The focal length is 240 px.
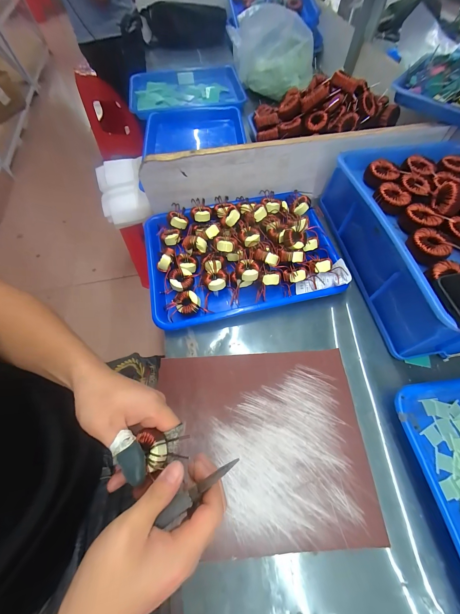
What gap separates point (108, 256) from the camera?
1322 millimetres

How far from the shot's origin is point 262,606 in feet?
0.835

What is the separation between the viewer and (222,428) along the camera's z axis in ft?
1.076

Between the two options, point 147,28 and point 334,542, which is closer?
point 334,542

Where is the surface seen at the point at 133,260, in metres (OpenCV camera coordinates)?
(-0.514, -0.250, 1.274)

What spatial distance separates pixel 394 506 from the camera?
277 mm

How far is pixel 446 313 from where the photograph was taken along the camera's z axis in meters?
0.252

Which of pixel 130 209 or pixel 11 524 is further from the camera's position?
pixel 130 209

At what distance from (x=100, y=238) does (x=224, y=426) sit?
4.481ft

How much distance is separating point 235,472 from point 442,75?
28.46 inches

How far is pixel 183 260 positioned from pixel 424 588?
51.2cm

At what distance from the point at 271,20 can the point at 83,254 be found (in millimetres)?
1297

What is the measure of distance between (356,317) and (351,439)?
0.181m

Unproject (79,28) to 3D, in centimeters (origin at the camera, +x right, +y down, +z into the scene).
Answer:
(-67.7, -125.4, 107.1)

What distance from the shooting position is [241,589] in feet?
0.855

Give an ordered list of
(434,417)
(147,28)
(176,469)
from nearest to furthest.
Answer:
1. (176,469)
2. (434,417)
3. (147,28)

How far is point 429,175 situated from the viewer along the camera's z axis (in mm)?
368

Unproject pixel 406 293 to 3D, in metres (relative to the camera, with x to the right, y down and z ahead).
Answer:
(0.249, -0.019, 0.328)

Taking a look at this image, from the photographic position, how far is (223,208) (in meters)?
0.447

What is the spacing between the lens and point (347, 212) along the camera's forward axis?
1.370 feet

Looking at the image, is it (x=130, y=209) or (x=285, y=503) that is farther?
(x=130, y=209)

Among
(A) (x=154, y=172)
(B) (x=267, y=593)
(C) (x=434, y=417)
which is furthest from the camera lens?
(A) (x=154, y=172)

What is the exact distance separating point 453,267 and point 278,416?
0.288m
